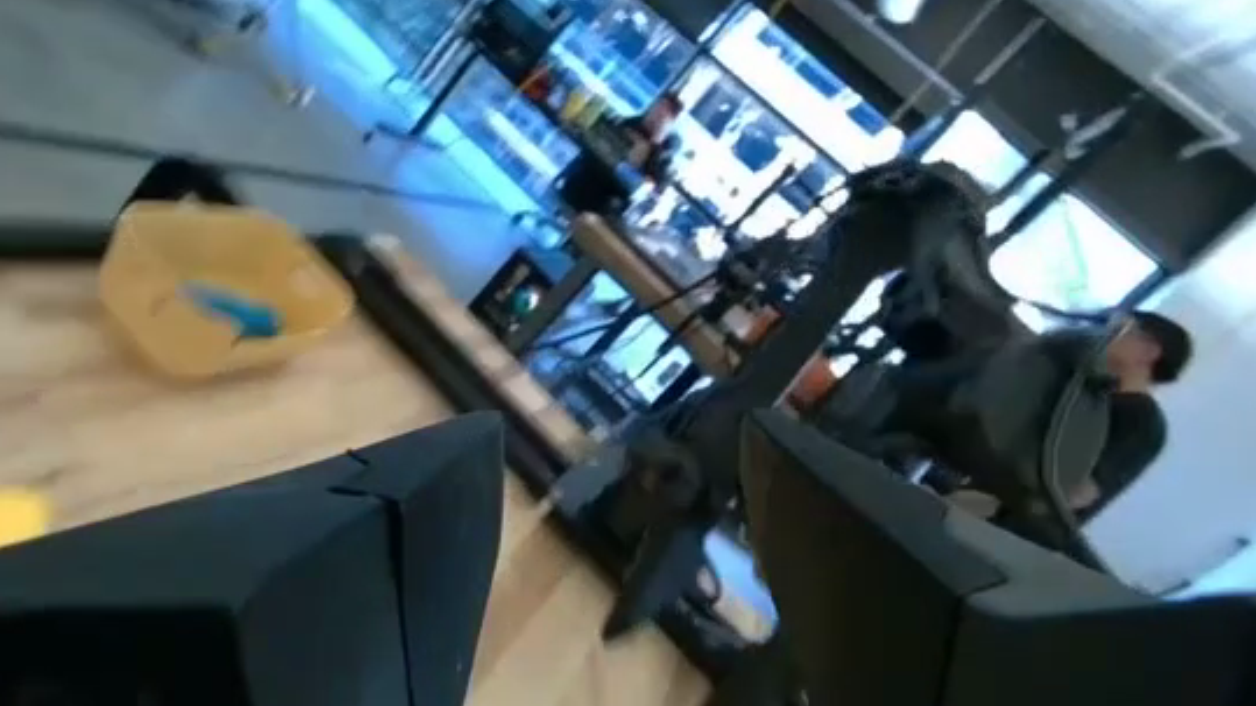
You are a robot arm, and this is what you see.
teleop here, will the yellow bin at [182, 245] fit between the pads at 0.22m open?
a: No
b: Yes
b: Yes
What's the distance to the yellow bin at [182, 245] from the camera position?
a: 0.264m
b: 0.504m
b: 0.504m
